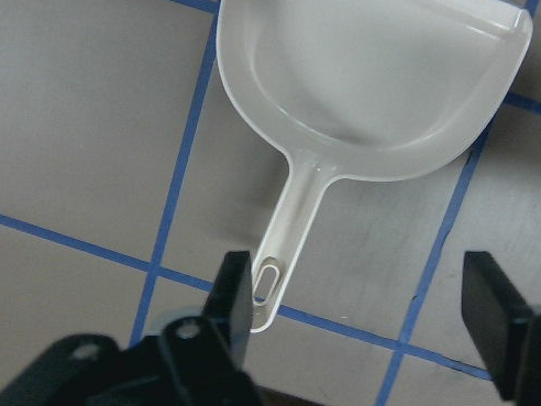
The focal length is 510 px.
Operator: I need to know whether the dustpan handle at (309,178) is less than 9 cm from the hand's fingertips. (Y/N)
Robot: N.
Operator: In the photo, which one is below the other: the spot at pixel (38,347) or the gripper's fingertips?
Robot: The spot at pixel (38,347).
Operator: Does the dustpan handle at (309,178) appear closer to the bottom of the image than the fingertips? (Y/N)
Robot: N.
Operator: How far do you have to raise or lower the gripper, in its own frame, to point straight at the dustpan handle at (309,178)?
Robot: Down by 3.2 cm.
